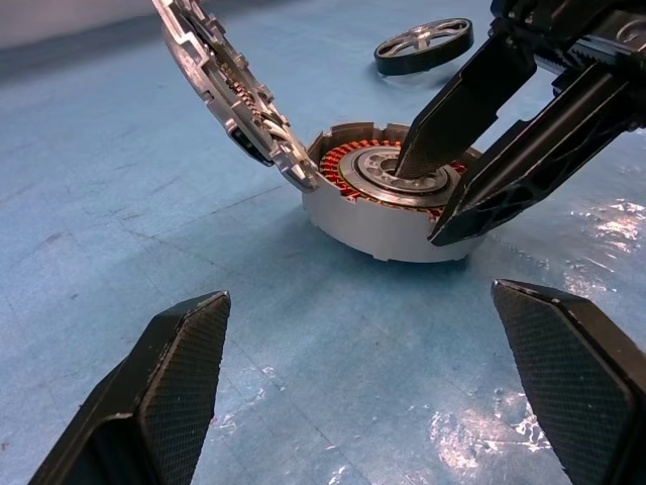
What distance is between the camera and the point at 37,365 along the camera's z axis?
0.16 m

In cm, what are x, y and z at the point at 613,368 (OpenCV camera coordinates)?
(4.6, 2.0, 6.4)

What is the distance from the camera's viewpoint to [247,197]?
0.23m

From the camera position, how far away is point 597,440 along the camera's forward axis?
6.7cm

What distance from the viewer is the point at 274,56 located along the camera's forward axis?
400 millimetres

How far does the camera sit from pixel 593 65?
4.80 inches

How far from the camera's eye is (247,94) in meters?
0.14

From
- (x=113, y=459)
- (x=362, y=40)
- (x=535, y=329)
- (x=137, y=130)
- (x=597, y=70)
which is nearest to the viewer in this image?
(x=113, y=459)

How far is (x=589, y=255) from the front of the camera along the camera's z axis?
182 millimetres

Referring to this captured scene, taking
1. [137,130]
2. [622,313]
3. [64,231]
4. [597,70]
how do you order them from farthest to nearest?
[137,130] → [64,231] → [622,313] → [597,70]

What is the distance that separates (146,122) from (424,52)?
0.23 m

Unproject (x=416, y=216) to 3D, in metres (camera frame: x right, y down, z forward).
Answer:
(0.036, -0.011, 0.159)

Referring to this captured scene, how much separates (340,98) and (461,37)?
11.0 cm

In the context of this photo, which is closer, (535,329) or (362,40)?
(535,329)

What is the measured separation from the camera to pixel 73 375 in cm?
15.5

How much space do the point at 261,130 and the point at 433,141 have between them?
8.5 cm

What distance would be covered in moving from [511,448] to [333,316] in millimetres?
77

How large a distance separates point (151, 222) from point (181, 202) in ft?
0.07

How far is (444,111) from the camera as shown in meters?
0.18

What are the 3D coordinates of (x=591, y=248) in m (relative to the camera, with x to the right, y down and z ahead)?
(0.124, 0.001, 0.185)

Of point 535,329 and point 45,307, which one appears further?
point 45,307

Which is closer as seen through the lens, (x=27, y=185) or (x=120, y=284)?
(x=120, y=284)

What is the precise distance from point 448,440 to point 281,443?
2.17 inches
